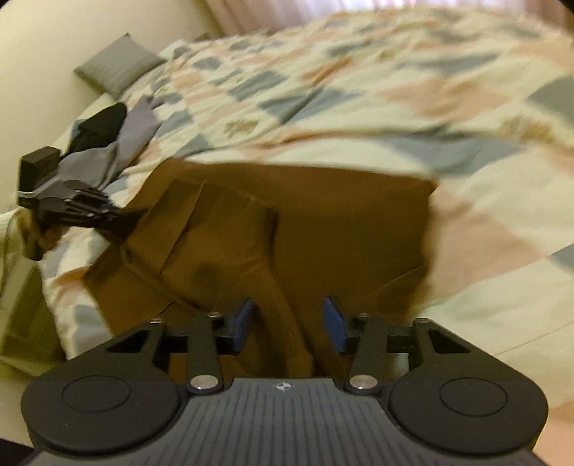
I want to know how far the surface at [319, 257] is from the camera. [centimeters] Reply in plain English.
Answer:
Measured from the camera, the surface at [319, 257] is 16.7 centimeters away.
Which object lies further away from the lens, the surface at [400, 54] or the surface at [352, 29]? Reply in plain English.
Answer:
Between the surface at [400, 54] and the surface at [352, 29], the one lying at greater depth is the surface at [352, 29].
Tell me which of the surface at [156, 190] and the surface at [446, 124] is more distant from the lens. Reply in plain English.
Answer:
In this photo, of the surface at [156, 190] and the surface at [446, 124], the more distant one is the surface at [156, 190].
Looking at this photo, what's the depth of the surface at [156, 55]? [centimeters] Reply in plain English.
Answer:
The surface at [156, 55] sits 118.7 centimeters from the camera.
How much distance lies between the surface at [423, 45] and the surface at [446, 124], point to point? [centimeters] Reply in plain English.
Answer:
Measured point to point, the surface at [423, 45] and the surface at [446, 124] are 35.7 centimeters apart.
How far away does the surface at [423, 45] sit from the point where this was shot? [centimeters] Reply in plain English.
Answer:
The range from the camera to the surface at [423, 45] is 41.6 centimeters.
